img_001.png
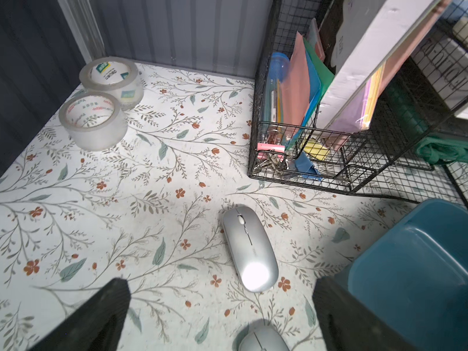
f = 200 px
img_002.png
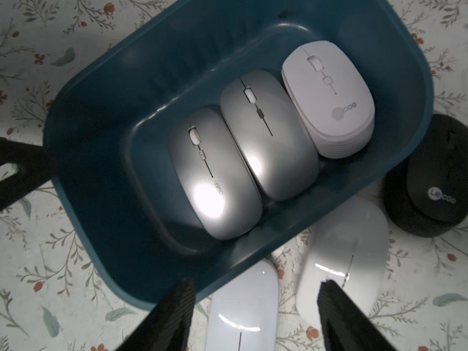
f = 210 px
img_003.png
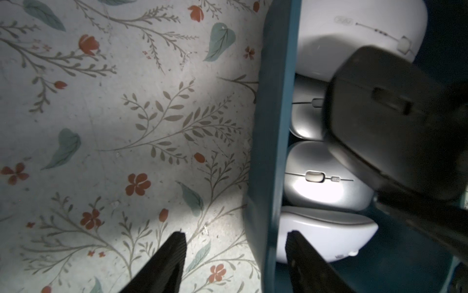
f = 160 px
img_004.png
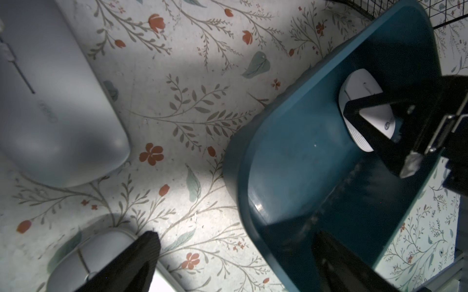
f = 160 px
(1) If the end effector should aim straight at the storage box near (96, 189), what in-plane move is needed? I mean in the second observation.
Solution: left 12.9 centimetres / up 0.3 centimetres
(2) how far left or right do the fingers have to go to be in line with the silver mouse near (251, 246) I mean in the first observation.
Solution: right 4.4 centimetres
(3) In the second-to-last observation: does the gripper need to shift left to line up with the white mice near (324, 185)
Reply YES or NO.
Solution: NO
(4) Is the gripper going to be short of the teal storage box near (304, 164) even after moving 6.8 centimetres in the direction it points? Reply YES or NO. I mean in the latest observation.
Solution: YES
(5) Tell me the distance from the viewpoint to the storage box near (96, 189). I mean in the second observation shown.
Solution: 16.5 centimetres
